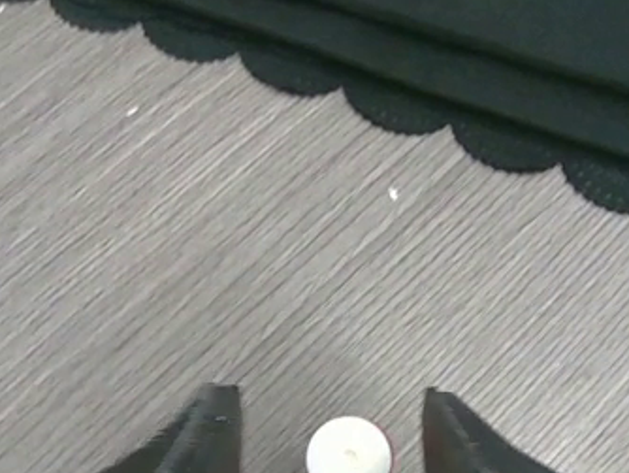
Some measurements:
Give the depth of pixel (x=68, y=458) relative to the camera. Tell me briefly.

The distance between the lens and pixel (x=68, y=458) is 20.7 cm.

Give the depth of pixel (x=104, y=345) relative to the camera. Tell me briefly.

The distance between the lens and pixel (x=104, y=345) is 22.0 cm.

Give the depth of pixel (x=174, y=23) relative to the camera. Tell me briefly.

The distance between the lens and pixel (x=174, y=23) is 26.3 cm.

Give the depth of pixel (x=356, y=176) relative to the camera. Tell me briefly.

The distance between the lens and pixel (x=356, y=176) is 23.9 cm.

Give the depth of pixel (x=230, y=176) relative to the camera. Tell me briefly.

The distance between the lens and pixel (x=230, y=176) is 24.1 cm.

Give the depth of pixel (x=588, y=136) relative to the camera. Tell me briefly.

The distance between the lens and pixel (x=588, y=136) is 23.3 cm.

